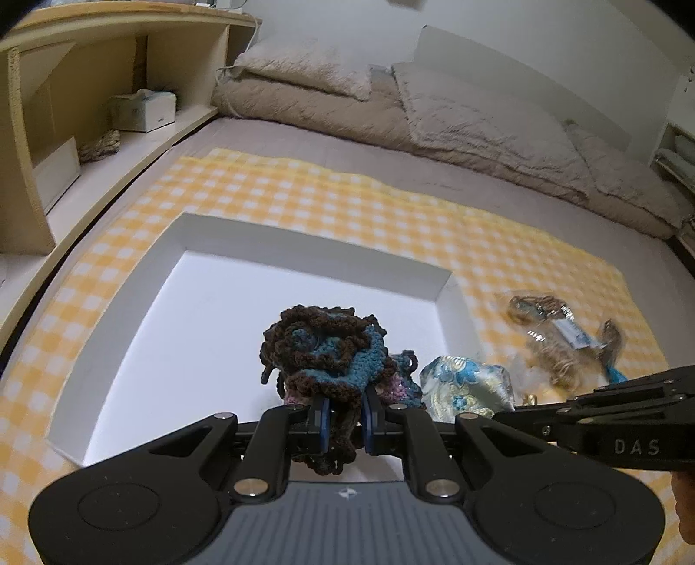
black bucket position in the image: Black bucket not visible
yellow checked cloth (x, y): (348,209)
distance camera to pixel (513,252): 52 cm
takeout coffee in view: No
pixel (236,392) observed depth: 24 cm
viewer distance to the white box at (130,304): 23 cm
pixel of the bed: (478,183)
